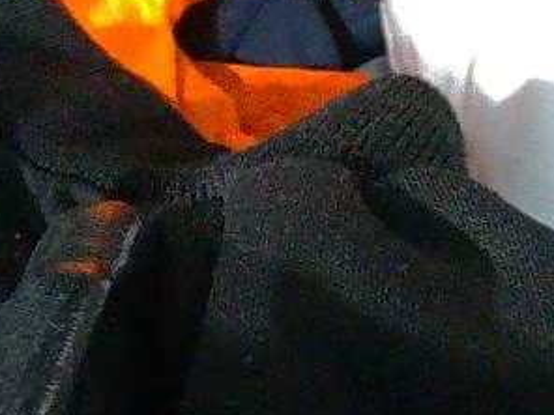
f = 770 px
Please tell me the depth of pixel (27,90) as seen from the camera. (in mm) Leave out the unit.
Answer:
131
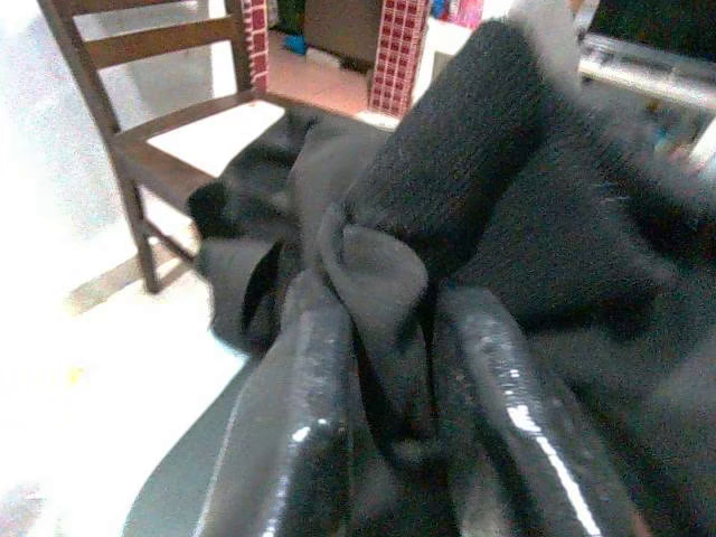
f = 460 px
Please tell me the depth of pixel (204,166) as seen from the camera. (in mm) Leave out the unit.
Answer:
752
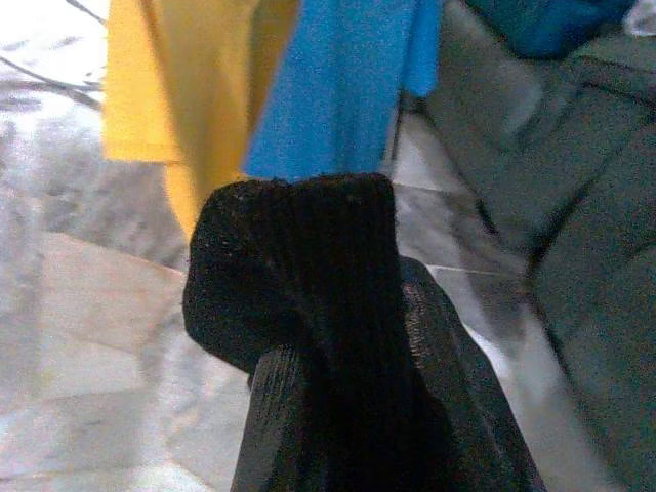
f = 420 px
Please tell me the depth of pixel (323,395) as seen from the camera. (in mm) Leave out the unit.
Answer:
62
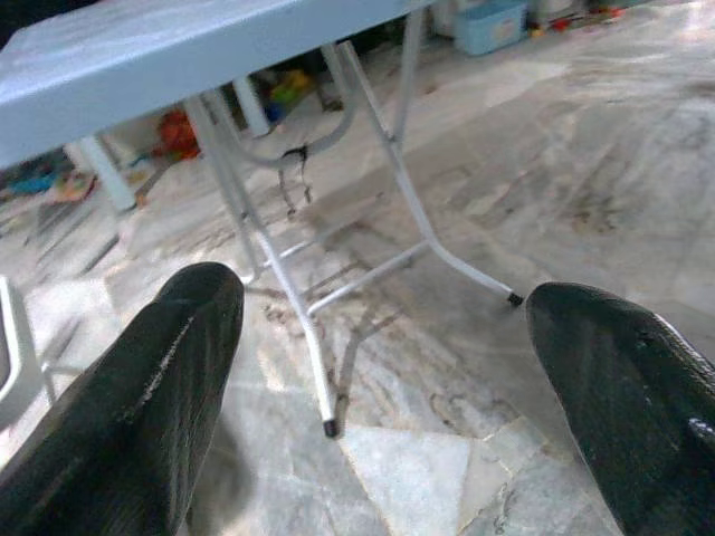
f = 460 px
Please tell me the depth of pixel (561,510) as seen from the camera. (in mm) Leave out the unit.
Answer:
704
